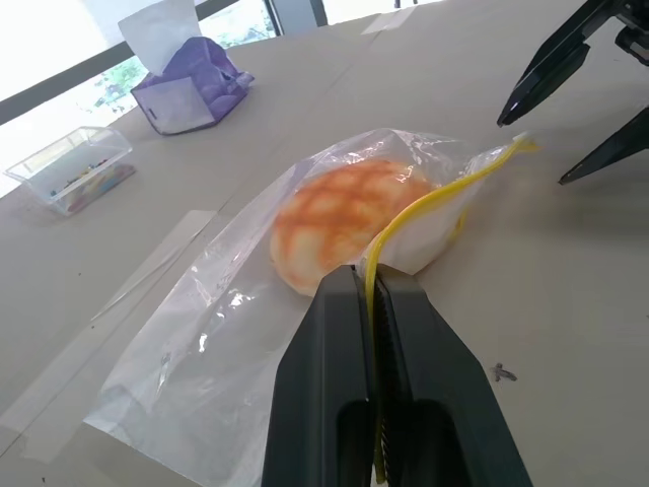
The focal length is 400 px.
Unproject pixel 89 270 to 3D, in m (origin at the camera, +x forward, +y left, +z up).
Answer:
(0.307, 0.180, -0.017)

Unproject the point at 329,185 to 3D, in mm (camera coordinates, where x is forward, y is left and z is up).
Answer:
(209, -3, 33)

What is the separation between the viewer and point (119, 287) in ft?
0.902

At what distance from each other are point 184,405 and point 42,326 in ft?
0.526

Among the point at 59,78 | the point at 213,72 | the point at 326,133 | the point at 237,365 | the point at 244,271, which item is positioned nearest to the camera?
the point at 237,365

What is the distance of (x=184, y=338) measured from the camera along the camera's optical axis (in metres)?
0.209

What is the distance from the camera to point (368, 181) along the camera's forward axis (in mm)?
203

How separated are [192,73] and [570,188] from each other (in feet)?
1.261

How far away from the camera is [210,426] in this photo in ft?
0.543

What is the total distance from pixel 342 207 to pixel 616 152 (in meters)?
0.127

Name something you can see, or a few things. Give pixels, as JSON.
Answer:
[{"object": "clear plastic bag", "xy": [202, 355]}]

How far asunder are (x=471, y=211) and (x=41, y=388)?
259 millimetres

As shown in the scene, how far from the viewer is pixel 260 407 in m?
0.165

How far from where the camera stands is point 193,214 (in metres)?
0.320

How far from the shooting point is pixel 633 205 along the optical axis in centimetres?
18.3

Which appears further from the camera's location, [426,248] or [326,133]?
[326,133]

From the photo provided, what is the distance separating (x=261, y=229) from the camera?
24.7 cm

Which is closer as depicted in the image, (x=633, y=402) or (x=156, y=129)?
(x=633, y=402)
